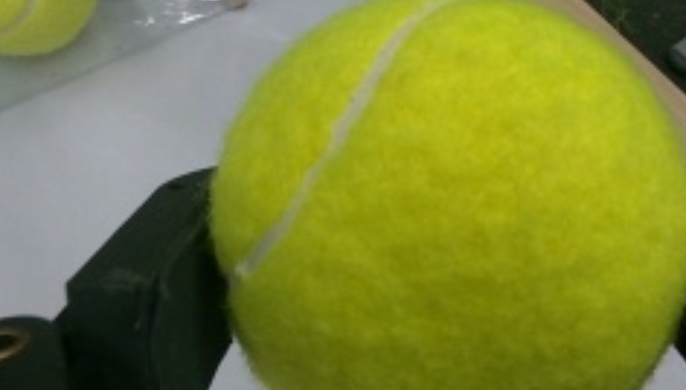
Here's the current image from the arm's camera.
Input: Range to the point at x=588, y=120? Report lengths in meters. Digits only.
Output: 0.066
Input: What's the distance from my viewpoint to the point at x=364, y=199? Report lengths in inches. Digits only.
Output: 2.6
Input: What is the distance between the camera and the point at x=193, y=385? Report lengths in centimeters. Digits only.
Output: 7.9
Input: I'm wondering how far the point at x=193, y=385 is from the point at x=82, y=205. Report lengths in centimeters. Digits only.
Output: 22.0
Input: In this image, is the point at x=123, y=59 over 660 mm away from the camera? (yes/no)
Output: No
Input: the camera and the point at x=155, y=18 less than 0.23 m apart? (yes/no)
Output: No
